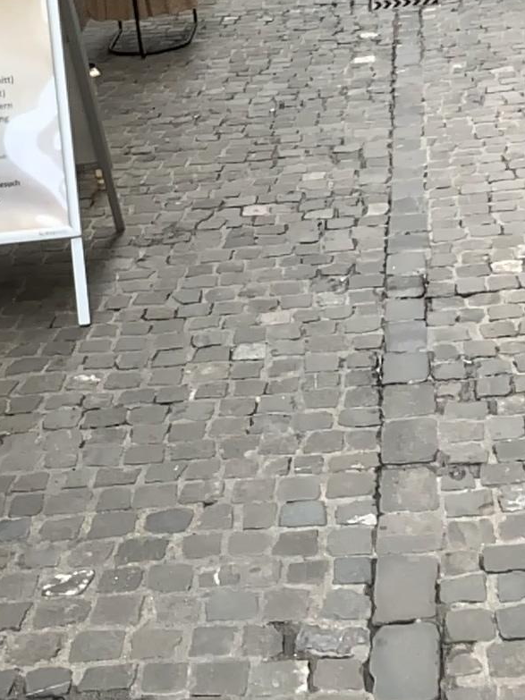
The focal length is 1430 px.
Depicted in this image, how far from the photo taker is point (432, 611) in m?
2.63

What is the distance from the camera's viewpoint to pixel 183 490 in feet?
10.3

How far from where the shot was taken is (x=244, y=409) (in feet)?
11.3

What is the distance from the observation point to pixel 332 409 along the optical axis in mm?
3400

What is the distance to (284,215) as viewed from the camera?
4.65 meters

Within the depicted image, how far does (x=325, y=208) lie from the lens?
183 inches
